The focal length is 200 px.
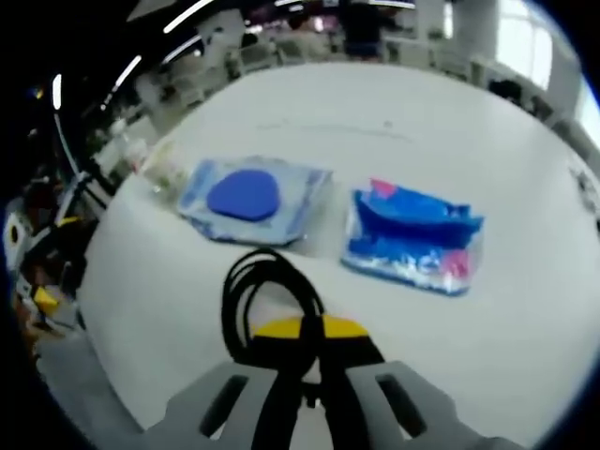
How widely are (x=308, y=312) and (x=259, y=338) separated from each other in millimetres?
50

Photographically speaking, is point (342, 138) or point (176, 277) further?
point (342, 138)

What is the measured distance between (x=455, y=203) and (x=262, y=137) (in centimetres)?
32.4

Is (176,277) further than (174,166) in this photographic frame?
No

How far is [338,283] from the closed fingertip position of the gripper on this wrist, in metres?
0.05

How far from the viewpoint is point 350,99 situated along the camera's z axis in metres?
0.37

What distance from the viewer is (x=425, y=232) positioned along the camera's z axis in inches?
6.26

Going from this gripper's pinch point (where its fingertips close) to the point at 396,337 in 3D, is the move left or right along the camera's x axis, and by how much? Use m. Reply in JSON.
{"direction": "right", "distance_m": 0.062}

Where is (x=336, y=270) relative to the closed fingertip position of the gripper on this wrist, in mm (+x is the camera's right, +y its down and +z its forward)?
(14, -17, 52)

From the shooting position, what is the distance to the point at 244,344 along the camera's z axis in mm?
154

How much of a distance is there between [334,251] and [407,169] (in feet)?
0.49

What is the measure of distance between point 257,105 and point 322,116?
0.718ft

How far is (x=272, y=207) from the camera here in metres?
0.22

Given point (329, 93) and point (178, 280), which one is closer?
point (178, 280)

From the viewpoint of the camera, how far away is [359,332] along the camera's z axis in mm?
84

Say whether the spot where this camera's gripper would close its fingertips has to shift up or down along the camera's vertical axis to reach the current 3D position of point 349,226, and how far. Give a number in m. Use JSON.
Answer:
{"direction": "up", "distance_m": 0.057}

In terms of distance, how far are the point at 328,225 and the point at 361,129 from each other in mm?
193

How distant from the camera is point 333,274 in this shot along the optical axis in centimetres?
17.9

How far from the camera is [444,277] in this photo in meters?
0.15

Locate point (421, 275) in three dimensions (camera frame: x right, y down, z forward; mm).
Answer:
(102, 42, 157)

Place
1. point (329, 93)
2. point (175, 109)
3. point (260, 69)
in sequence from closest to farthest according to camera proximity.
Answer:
point (329, 93), point (260, 69), point (175, 109)

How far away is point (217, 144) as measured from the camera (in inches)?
14.08

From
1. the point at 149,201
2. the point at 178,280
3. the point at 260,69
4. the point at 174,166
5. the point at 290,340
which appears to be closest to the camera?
the point at 290,340

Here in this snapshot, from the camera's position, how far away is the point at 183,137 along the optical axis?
44.7cm

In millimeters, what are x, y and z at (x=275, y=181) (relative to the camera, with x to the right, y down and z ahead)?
(-40, -58, 238)

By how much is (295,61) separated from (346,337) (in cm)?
246.4

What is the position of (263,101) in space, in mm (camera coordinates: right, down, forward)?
(-118, -338, 445)
